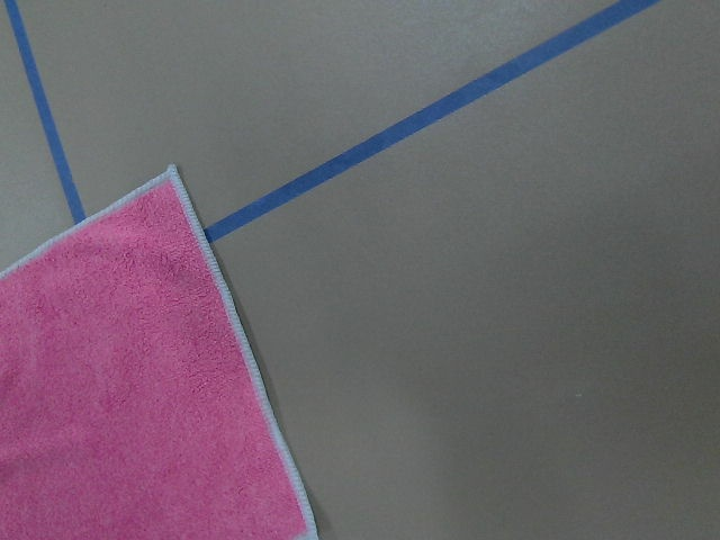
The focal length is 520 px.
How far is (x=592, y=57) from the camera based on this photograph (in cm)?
26.6

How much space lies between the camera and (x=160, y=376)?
326 mm

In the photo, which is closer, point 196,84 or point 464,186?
point 464,186

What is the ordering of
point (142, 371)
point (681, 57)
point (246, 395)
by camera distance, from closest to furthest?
point (681, 57), point (246, 395), point (142, 371)

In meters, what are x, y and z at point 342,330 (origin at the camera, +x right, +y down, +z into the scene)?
(-0.010, 0.035, 0.295)

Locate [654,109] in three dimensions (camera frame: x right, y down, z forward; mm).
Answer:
(145, -78, 256)

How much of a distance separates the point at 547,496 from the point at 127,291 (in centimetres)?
27.6

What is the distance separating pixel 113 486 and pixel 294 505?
12.6cm

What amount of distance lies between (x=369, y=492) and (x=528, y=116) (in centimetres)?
21.9

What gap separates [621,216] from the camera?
0.844 feet

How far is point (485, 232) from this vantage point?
27.6 centimetres

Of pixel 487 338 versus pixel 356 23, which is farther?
pixel 356 23

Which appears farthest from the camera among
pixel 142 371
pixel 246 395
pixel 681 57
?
pixel 142 371

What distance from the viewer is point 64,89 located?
1.215ft

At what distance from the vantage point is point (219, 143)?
1.079ft

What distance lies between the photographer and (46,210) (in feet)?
1.204

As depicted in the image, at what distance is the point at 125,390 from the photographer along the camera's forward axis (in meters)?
0.333

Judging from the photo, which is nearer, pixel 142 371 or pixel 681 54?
pixel 681 54

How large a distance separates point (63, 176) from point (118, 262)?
8.1 centimetres

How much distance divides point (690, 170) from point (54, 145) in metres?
0.398

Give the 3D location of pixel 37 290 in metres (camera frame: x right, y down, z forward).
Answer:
(-0.226, 0.016, 0.363)

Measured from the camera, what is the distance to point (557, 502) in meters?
0.257

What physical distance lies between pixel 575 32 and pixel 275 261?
0.206m
